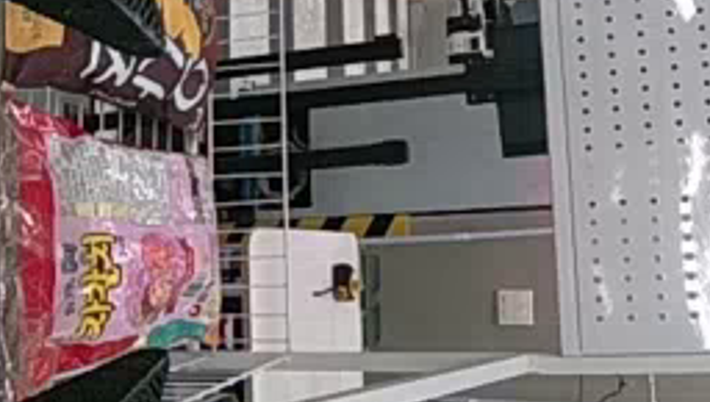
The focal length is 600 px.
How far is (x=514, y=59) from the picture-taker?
55.53 inches

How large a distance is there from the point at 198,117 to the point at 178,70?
72mm

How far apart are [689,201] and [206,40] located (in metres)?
0.424

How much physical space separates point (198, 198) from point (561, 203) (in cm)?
30.6

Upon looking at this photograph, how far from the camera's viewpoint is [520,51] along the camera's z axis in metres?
1.434

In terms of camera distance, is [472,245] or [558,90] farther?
[472,245]

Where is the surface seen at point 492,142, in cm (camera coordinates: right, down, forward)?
(49.5, -20.9, 212.8)

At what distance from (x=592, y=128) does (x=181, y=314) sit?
369 mm

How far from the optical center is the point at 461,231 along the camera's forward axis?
2.178 m

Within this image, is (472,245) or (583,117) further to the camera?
(472,245)

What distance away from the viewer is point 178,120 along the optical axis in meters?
0.533

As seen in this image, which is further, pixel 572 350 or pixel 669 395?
pixel 669 395

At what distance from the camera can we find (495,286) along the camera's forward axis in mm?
2094

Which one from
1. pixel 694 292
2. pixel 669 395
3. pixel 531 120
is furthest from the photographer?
pixel 669 395

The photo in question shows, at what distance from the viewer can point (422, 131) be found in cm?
219.3

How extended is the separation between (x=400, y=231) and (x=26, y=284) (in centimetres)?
184.1

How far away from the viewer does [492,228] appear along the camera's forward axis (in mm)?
2152

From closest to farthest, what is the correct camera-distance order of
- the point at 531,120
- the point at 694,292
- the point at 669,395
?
the point at 694,292 < the point at 531,120 < the point at 669,395

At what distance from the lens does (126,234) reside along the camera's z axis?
16.35 inches

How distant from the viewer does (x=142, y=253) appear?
42.7cm

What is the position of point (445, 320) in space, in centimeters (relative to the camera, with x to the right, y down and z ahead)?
(32.6, 42.8, 214.4)

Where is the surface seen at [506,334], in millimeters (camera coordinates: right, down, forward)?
(529, 464, 2065)

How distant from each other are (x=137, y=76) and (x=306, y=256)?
0.804 meters
